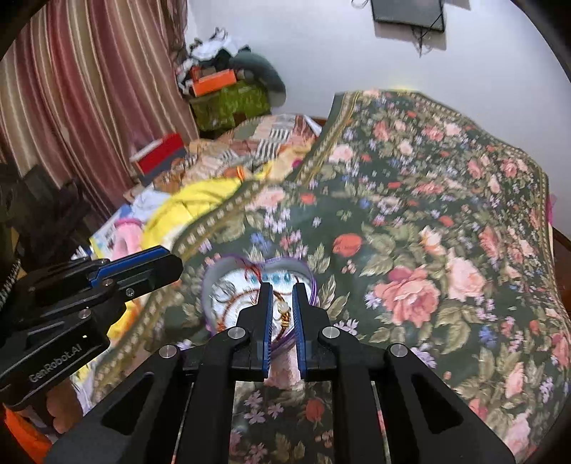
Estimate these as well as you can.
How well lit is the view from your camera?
The view is fairly bright and evenly lit, so the main things are easy to see.

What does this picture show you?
It shows a black gripper held over a purple-rimmed container of small items on a flowery bedspread, with piled clothes and a curtain behind.

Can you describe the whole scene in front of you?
My black gripper reaches over a bed covered with a dark floral bedspread, where a purple-rimmed container with a pale inside holds a few small items, some of them reddish. Clothes and fabrics, including something bright yellow, are piled toward the far left. Behind them are a dark reddish curtain and a pale wall.

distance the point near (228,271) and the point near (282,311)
6.5 centimeters.

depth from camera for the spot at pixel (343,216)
23.2 centimeters.

